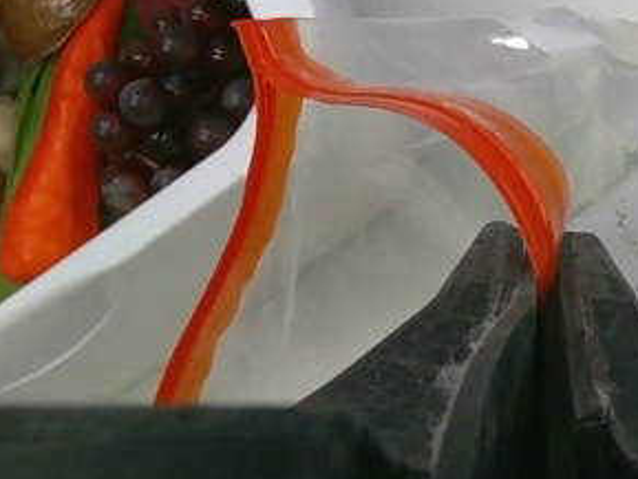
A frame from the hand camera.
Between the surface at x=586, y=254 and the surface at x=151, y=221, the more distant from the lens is the surface at x=151, y=221.
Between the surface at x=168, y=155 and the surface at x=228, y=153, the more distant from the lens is the surface at x=168, y=155.
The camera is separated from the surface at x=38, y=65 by 505 mm.
